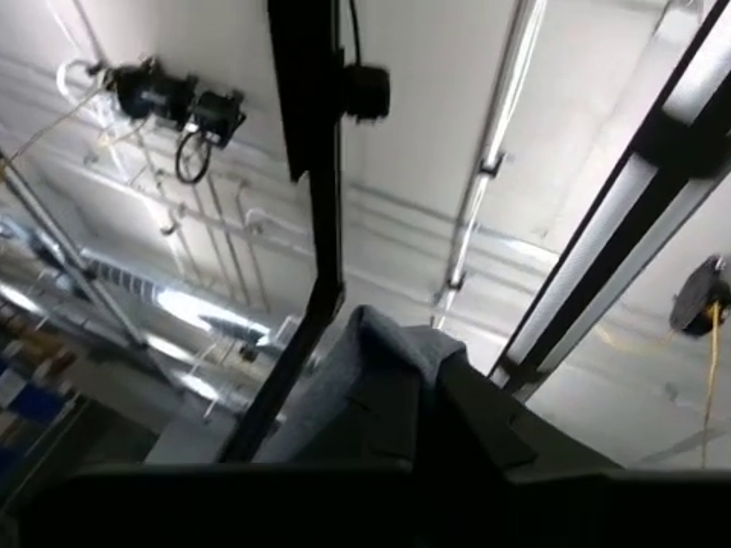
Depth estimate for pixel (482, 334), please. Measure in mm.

3478 mm.

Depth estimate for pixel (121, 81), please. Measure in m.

2.668 m.

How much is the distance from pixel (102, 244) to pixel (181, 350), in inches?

57.5 in.

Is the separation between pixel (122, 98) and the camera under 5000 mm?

Yes.

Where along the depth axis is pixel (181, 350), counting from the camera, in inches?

218.7 in.

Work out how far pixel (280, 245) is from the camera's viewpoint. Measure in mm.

3699 mm.

